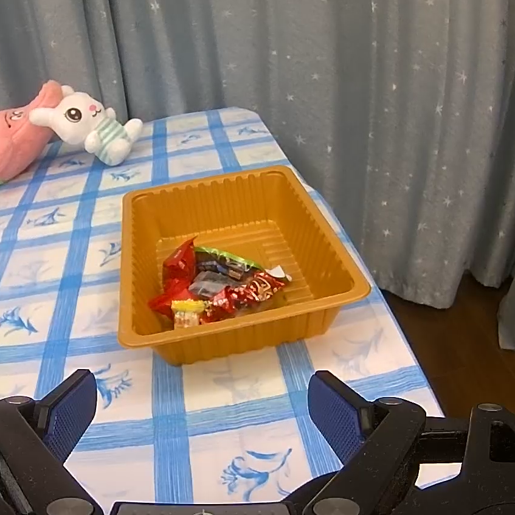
- With x increasing rightward in the image, would sorting the list [the pink plush toy, the white rabbit plush] by descending x leave it unchanged?
- No.
- Which side edge of the frame is the white rabbit plush closest to: left or right?
- Left.
